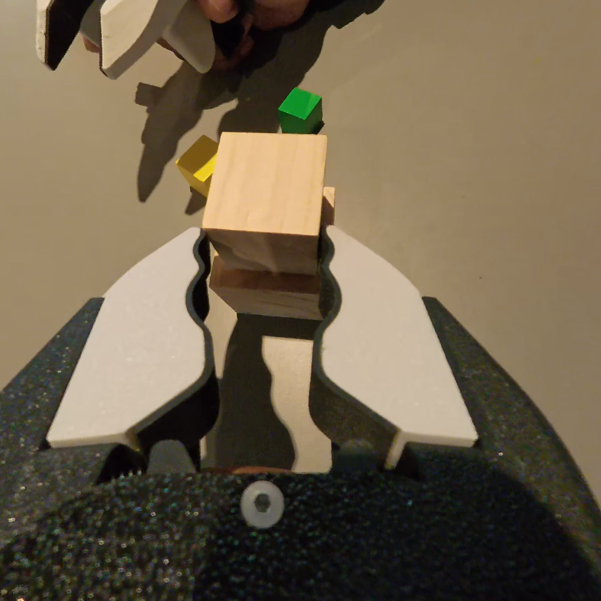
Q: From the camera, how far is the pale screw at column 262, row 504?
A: 5.6 cm.
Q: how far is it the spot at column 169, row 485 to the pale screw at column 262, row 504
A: 1.4 cm.
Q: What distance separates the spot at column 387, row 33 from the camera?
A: 24.4 cm.
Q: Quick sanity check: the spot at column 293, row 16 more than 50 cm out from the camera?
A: No.
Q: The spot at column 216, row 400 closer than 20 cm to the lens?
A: Yes.
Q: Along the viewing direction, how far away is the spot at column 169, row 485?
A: 5.3 cm.
